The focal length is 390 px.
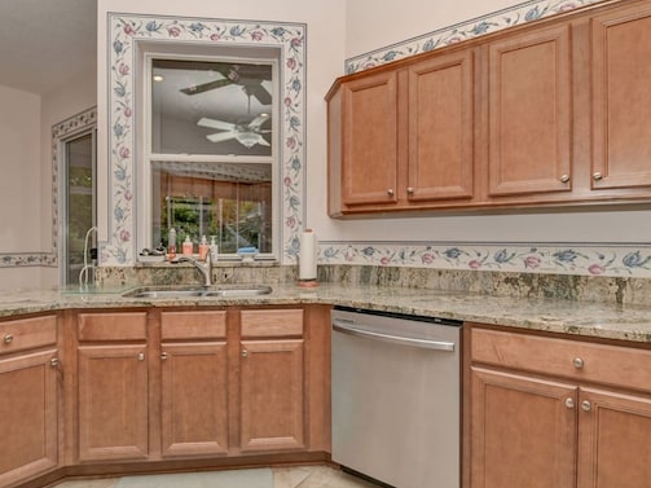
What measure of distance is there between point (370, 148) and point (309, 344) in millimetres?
1102

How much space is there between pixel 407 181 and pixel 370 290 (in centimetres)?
62

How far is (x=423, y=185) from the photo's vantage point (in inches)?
80.6

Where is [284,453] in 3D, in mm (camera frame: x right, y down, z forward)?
(-212, 1057, 1981)

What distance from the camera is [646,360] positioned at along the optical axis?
1308 millimetres

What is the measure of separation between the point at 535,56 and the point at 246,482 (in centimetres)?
233

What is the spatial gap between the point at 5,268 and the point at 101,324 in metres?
3.37

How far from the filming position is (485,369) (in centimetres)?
158

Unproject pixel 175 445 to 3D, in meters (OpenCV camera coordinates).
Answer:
(-0.72, 0.97, 1.86)

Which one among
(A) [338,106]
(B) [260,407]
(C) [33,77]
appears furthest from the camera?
(C) [33,77]

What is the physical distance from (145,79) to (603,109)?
8.38 ft

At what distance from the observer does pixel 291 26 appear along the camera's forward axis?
2.57 metres

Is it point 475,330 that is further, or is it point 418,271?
point 418,271

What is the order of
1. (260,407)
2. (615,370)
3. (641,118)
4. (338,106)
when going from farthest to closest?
1. (338,106)
2. (260,407)
3. (641,118)
4. (615,370)

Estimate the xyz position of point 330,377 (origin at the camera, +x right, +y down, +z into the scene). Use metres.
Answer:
(0.02, 0.66, 1.96)

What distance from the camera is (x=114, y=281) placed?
234 cm

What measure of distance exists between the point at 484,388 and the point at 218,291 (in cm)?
144

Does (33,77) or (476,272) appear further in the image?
(33,77)

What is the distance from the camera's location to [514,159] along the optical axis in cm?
183

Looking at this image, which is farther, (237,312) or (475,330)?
(237,312)

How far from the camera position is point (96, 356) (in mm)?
1780

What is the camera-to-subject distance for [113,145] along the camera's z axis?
236 cm

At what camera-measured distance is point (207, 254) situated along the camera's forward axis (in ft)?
7.78
